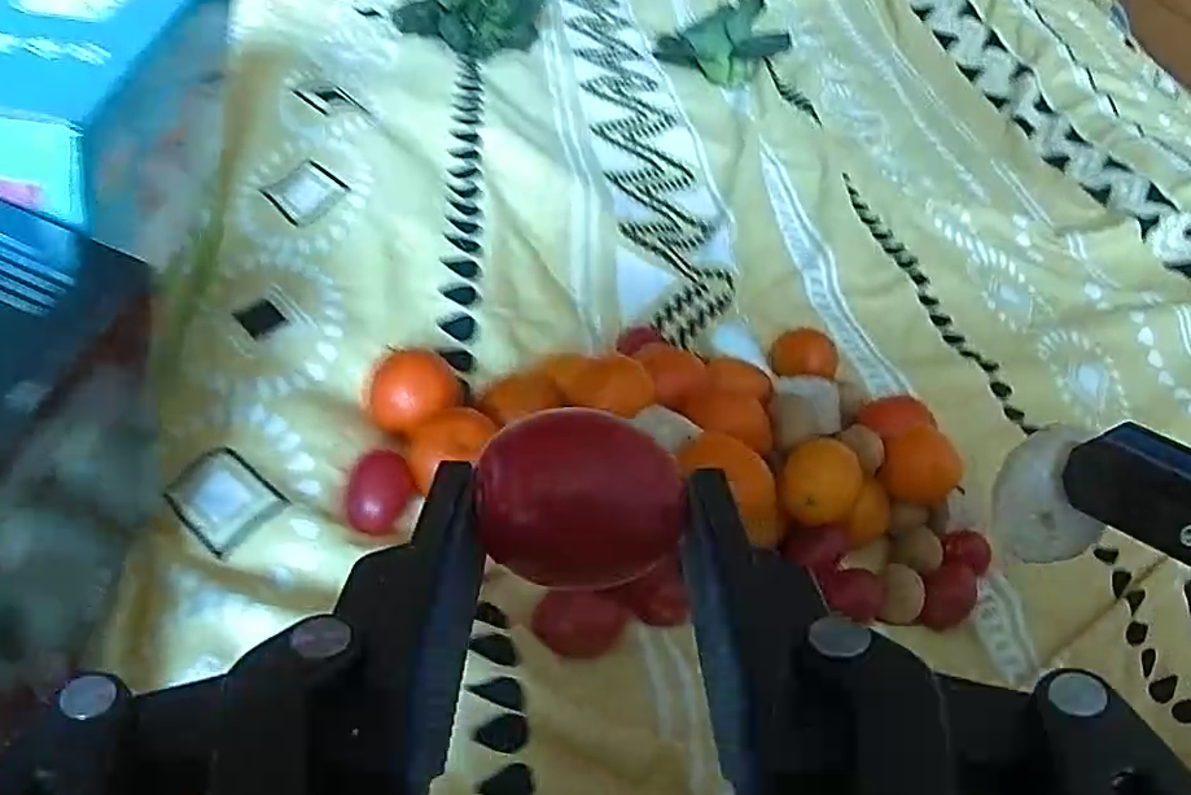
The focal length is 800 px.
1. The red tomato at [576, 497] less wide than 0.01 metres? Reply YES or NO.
NO
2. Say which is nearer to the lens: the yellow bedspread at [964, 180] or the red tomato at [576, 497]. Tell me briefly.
The red tomato is in front.
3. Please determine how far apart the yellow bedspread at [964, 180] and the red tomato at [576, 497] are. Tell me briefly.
It's about 0.680 metres.
